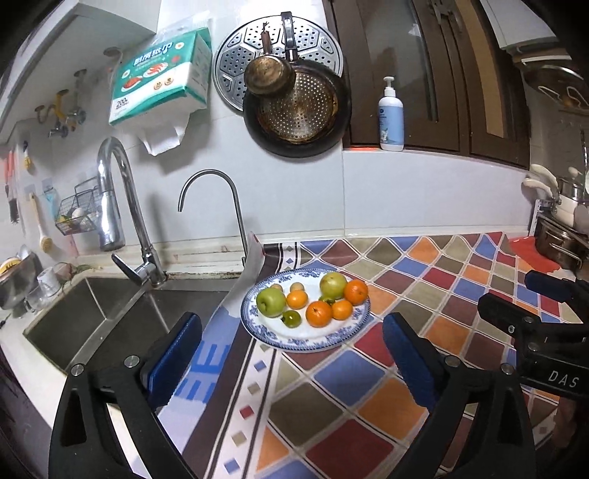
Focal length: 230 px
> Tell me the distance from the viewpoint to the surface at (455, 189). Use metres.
0.464
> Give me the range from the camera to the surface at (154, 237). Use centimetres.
58.8
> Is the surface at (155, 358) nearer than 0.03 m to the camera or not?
no
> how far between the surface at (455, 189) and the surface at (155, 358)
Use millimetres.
655
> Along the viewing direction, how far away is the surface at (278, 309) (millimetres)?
352
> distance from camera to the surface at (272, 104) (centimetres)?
38.3
